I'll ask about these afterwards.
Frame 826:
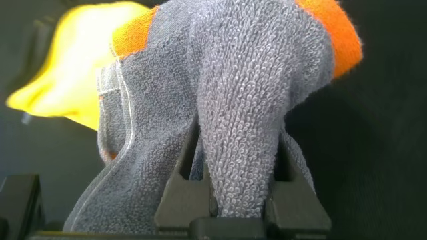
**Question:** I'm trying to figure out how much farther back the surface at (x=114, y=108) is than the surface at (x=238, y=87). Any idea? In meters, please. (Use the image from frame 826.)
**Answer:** 0.051

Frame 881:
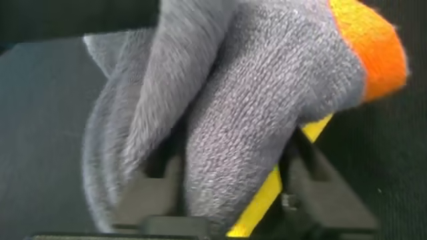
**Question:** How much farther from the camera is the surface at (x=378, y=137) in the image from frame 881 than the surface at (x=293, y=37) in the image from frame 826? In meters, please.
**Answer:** 0.068

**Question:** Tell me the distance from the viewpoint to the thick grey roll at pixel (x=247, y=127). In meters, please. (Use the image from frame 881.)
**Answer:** 0.076

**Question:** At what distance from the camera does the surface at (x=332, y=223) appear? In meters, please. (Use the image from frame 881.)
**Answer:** 0.066

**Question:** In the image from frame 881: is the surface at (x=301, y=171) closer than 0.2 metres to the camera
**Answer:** yes

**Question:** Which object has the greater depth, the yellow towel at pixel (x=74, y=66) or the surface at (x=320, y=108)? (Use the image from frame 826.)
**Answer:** yellow towel at pixel (x=74, y=66)

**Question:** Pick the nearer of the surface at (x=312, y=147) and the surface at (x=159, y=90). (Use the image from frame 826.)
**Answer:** surface at (x=159, y=90)

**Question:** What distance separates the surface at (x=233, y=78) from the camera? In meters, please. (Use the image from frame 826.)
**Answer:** 0.079

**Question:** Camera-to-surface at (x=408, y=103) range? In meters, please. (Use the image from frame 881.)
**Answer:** 0.146

